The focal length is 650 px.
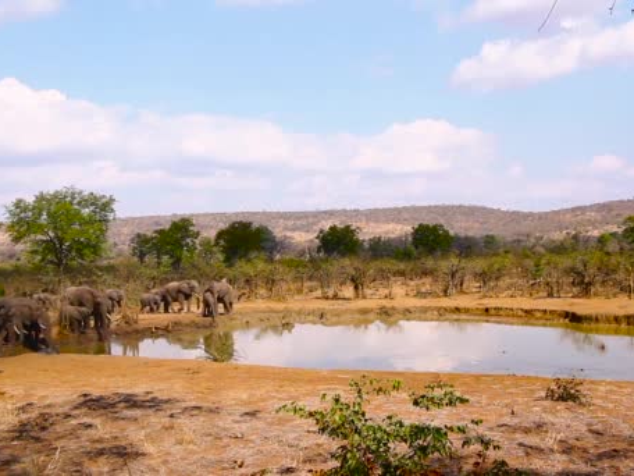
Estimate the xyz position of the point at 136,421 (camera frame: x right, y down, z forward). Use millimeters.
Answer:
(-2852, 2897, 10267)

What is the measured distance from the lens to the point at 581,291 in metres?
35.4

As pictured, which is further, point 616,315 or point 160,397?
point 616,315

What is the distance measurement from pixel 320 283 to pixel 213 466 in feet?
118

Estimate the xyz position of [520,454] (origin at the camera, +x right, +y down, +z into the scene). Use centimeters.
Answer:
(259, 275, 835)

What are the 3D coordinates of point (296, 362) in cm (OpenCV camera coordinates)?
(-65, 399, 2090)

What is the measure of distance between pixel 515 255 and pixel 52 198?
3242 cm

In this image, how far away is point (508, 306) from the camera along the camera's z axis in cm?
3231

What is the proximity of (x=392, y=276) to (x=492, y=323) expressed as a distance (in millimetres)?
20041

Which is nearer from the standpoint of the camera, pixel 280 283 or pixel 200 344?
pixel 200 344

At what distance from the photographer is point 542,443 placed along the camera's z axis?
8818 millimetres

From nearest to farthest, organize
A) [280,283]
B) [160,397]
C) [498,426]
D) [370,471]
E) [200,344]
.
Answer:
[370,471]
[498,426]
[160,397]
[200,344]
[280,283]

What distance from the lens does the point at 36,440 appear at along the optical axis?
30.2 ft

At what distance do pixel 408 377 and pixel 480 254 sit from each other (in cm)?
5029

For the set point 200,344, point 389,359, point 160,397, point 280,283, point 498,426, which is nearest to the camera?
point 498,426

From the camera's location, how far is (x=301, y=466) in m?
7.97

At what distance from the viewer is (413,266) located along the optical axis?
157ft

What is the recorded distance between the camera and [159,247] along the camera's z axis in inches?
2296

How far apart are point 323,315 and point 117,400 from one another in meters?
21.8

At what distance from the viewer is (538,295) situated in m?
37.4

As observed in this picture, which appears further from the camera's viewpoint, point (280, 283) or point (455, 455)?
point (280, 283)

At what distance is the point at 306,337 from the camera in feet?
88.7

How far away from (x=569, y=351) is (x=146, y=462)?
664 inches
